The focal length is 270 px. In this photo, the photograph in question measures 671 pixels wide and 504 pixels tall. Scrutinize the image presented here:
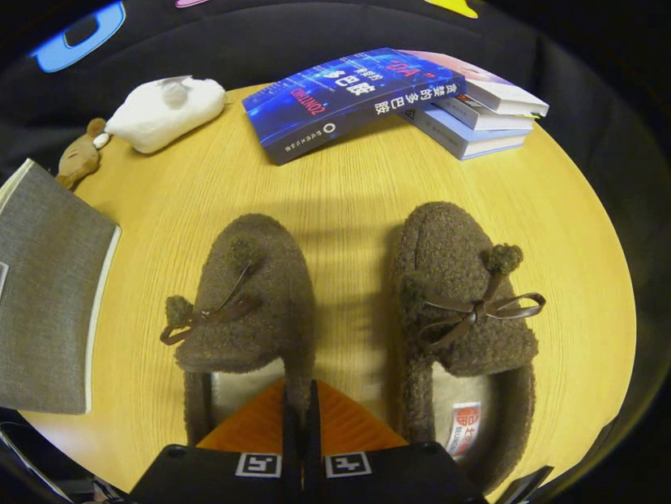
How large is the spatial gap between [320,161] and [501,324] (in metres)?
0.248

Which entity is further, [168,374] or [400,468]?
[168,374]

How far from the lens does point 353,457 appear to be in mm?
59

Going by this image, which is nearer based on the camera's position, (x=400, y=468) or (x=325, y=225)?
(x=400, y=468)

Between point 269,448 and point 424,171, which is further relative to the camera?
point 424,171

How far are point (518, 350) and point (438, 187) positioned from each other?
0.657ft

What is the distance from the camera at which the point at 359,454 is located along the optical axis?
0.198ft

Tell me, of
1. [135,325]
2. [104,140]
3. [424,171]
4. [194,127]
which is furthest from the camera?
[104,140]

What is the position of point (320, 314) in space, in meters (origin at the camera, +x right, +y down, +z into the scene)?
(-0.011, 0.055, 0.201)

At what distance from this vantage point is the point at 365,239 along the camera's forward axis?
23.0 centimetres

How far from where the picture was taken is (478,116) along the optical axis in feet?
0.772

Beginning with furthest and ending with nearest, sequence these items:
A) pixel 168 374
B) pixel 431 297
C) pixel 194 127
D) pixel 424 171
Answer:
pixel 194 127 → pixel 424 171 → pixel 168 374 → pixel 431 297

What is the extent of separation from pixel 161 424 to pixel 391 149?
40.3 centimetres

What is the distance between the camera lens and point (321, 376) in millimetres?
175

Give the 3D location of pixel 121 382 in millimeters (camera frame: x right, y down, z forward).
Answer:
(-211, 145, 169)

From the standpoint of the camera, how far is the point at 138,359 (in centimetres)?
18.3

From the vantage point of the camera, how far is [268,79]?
1.497 feet

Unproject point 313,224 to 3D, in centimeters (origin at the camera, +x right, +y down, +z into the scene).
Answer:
(-2.0, -2.9, 24.0)

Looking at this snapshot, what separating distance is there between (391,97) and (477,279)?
23.5 centimetres

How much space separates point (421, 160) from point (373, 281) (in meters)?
0.171

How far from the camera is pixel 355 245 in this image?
227mm

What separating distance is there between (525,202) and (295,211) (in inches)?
10.00

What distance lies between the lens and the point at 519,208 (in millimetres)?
235
